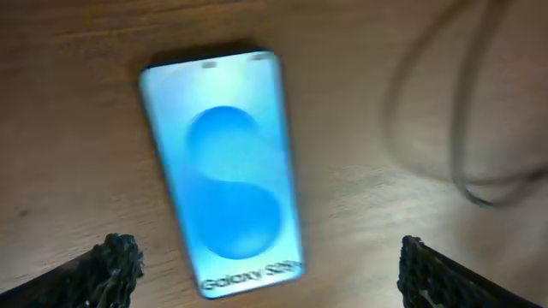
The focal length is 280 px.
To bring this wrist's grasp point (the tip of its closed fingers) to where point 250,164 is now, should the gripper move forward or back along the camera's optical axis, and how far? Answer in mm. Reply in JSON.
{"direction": "forward", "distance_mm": 75}

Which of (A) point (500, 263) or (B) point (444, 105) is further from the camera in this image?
(A) point (500, 263)

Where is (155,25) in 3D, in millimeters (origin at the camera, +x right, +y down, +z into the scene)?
(-64, -70, 148)

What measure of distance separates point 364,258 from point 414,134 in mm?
104

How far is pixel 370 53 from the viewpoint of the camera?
17.6 cm

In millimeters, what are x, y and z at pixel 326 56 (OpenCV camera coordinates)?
(32, -60, 171)

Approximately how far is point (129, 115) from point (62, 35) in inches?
1.95

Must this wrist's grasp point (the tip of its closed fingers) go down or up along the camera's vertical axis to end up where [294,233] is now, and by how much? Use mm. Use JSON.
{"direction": "down", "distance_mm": 20}

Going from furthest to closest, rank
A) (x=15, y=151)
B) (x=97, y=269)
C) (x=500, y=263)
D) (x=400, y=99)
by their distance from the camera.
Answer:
(x=500, y=263) → (x=400, y=99) → (x=15, y=151) → (x=97, y=269)

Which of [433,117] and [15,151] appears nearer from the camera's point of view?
[15,151]

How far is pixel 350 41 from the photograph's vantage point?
0.171m

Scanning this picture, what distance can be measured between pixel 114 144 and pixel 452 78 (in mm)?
224

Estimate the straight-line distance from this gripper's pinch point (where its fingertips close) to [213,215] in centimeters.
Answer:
8.9

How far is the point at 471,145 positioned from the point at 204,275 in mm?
218

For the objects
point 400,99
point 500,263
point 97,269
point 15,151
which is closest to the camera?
point 97,269

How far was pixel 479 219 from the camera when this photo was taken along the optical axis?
0.233 m

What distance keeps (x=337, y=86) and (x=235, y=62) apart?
0.219 feet

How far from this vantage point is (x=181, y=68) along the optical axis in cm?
14.8

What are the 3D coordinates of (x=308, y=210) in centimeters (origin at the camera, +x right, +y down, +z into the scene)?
(2.4, 3.9, 19.8)

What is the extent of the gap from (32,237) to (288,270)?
6.38 inches

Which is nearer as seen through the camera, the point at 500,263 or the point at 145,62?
the point at 145,62

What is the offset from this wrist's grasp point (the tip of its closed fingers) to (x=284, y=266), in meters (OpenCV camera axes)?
(0.008, 0.045, 0.100)

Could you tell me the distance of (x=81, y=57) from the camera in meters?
0.145

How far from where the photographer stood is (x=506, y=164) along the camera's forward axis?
0.223m

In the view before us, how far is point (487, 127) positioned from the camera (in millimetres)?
209

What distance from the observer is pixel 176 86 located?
0.150 metres

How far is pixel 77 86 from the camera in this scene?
0.149 metres
